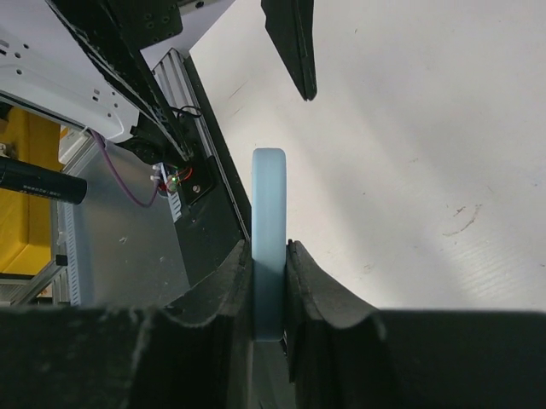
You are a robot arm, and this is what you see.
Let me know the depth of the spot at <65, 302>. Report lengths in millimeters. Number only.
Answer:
765
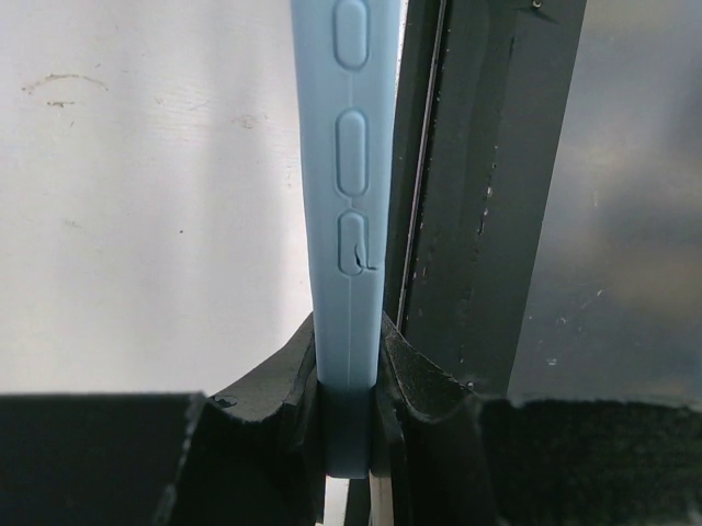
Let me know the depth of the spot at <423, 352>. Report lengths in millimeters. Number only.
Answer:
401
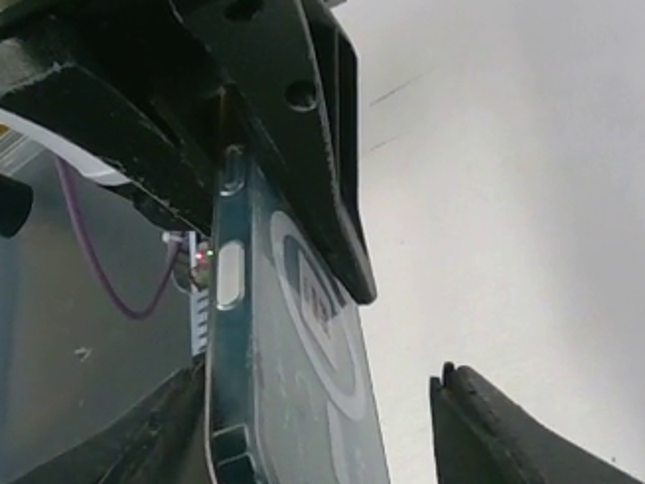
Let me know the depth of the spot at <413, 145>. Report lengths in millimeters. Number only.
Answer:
573
